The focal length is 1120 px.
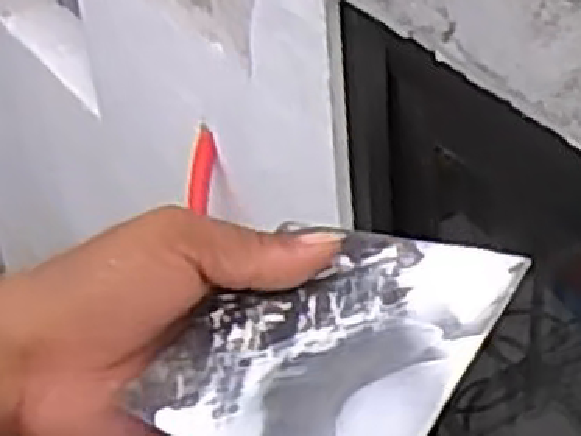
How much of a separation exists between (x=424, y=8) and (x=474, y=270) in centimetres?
31.6

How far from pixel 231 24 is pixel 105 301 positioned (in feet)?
2.111

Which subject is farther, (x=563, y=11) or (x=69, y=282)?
(x=563, y=11)

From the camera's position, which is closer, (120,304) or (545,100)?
(120,304)

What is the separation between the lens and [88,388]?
1.282 ft

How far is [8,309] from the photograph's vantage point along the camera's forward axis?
1.282ft

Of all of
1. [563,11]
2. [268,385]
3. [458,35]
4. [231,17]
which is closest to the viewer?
[268,385]

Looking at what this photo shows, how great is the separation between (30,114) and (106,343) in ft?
6.987

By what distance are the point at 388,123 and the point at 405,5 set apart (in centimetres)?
20.2

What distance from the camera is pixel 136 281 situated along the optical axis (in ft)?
1.277

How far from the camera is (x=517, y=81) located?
643mm

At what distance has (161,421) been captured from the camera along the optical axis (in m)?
0.371

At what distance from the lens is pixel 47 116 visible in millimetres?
2429

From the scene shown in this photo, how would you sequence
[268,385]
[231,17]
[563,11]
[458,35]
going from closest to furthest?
[268,385] → [563,11] → [458,35] → [231,17]

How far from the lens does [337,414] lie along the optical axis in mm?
366

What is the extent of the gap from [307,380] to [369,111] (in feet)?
1.803

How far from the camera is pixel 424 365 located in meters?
0.385

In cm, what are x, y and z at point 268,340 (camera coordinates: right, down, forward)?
(-0.7, 4.3, 40.2)

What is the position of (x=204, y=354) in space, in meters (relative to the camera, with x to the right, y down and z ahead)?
(-0.029, 0.047, 0.398)

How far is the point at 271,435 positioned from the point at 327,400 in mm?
23

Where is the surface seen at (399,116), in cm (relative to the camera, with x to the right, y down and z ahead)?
(8.9, -8.3, 90.9)

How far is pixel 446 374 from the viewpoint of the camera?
381mm

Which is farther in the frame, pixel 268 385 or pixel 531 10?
pixel 531 10
